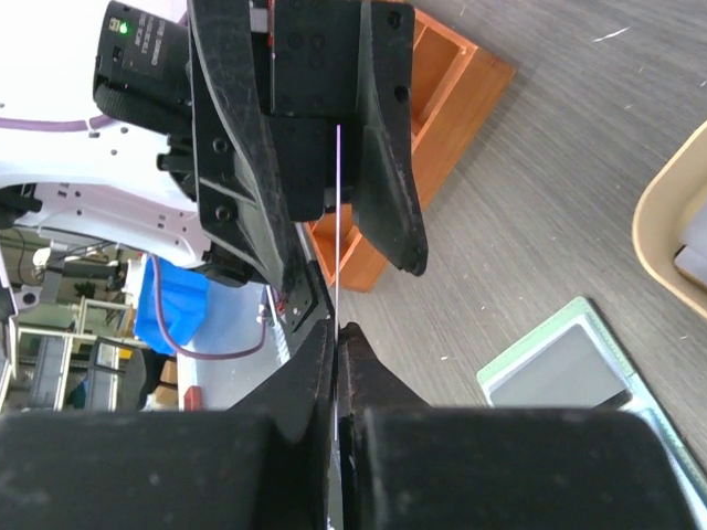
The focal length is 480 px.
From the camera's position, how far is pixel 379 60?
201mm

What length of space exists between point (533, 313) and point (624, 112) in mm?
146

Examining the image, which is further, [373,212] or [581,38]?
[581,38]

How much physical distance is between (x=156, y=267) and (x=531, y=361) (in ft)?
2.09

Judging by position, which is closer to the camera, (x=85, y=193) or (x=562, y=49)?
(x=562, y=49)

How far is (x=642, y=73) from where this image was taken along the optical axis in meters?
0.31

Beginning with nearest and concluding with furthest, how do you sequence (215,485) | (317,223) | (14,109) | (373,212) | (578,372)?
(215,485), (373,212), (578,372), (14,109), (317,223)

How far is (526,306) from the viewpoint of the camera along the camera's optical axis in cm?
35.0

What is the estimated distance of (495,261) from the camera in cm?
38.3

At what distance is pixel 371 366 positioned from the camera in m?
0.10

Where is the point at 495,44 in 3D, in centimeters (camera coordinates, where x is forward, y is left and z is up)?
(43.3, -12.8, 19.9)

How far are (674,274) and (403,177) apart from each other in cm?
16.7

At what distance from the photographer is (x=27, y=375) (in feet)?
12.62

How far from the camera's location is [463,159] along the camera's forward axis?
0.44 metres

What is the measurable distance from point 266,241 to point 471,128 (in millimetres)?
309

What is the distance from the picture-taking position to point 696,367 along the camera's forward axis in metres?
0.25

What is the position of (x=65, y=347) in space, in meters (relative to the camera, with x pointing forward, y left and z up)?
(4.165, 2.561, -0.732)
